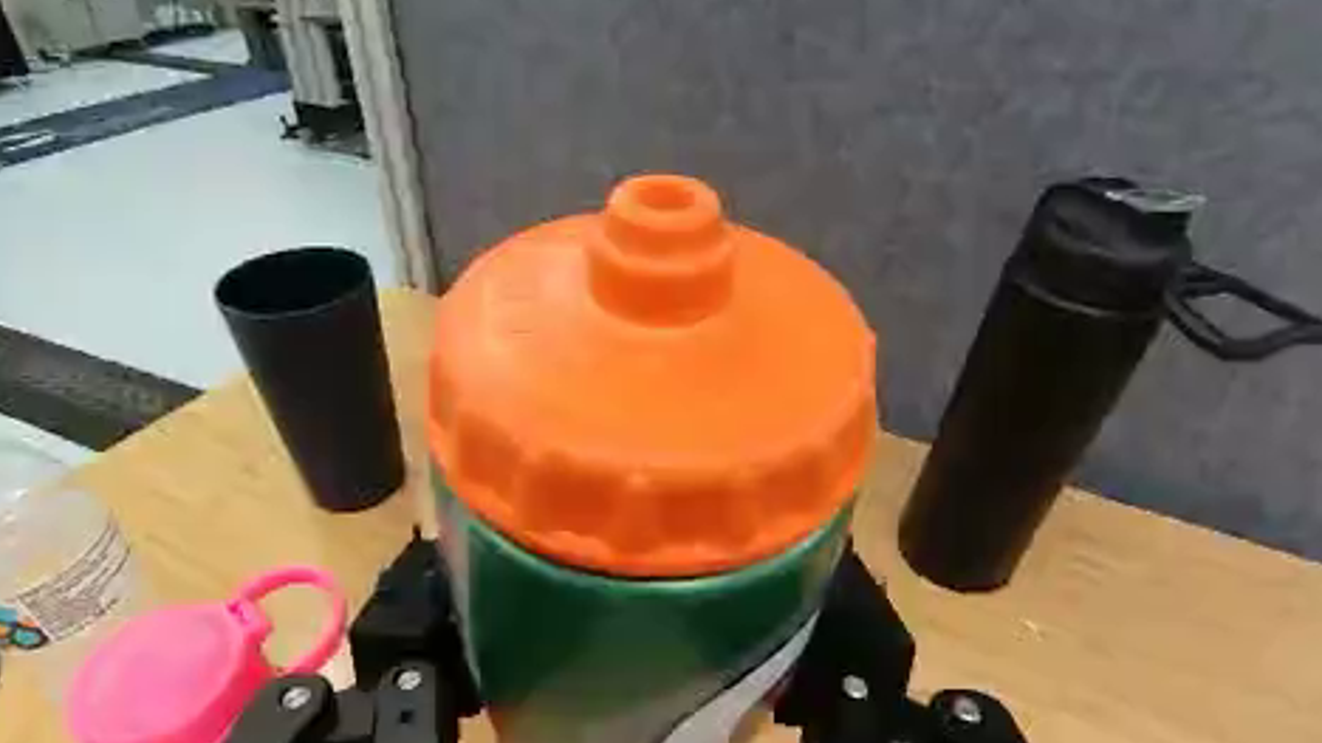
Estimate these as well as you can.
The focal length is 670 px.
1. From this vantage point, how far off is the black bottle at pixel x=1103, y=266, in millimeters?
297 millimeters
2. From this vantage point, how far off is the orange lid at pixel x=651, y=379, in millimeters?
78 millimeters
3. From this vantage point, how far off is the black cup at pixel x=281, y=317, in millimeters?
375 millimeters
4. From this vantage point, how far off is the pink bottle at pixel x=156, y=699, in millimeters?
196 millimeters
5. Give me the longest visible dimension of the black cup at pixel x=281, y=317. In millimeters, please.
180 millimeters
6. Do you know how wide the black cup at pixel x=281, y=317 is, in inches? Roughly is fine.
3 inches
